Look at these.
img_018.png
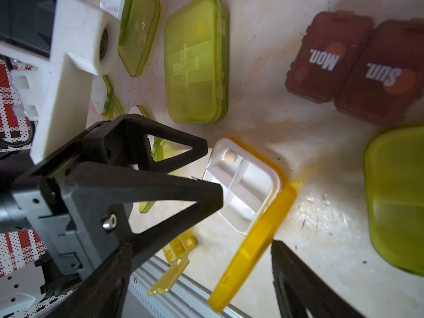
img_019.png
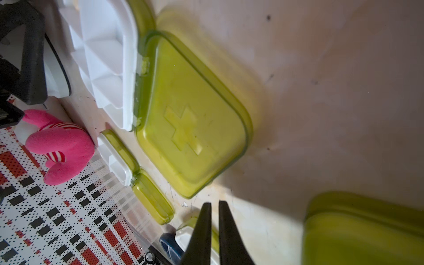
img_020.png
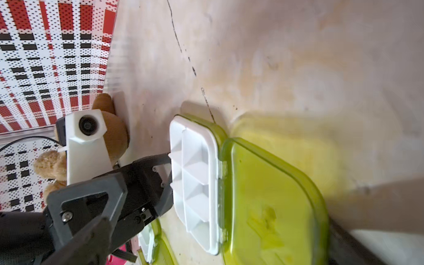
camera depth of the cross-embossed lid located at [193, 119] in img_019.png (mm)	90
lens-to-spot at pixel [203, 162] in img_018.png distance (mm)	202
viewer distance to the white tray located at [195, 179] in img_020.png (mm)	157
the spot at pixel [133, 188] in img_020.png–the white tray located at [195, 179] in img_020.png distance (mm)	121
